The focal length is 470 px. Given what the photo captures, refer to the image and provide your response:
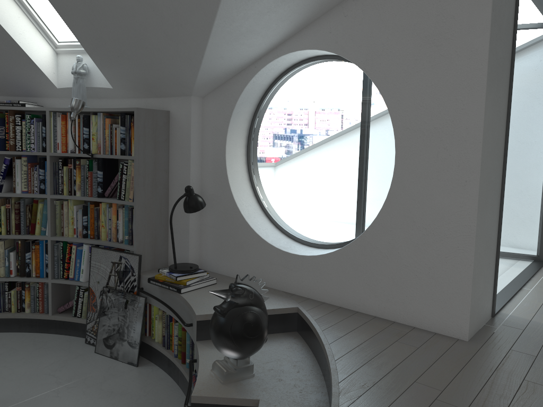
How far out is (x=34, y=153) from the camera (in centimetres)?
416

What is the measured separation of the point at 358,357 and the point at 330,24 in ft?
6.94

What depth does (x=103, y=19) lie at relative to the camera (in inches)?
131

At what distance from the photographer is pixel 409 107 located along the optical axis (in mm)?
2852

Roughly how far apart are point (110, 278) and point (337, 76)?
3165 cm

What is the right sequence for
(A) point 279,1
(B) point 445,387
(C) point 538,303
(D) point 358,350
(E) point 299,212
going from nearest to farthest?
(B) point 445,387 → (D) point 358,350 → (A) point 279,1 → (C) point 538,303 → (E) point 299,212

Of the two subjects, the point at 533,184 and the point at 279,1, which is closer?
the point at 279,1

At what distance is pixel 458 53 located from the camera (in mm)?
2656

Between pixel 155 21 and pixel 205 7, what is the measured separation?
0.50 metres

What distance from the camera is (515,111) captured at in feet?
79.9

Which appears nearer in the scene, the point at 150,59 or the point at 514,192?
the point at 150,59

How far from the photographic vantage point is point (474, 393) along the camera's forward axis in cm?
213

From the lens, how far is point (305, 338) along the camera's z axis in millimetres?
3060

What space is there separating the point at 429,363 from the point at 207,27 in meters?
2.33

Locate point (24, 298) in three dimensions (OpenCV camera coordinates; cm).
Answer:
(-229, 101, 435)

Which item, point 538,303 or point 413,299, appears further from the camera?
point 538,303

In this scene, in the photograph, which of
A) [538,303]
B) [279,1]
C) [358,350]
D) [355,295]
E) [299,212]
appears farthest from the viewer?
[299,212]

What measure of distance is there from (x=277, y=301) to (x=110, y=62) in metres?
2.34

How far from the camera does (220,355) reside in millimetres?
2824

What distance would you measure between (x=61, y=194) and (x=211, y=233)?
146cm

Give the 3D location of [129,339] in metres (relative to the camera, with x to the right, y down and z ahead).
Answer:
(-1.14, 1.21, 3.79)

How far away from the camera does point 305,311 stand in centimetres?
311

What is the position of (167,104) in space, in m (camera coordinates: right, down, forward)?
(-0.90, -0.73, 4.06)
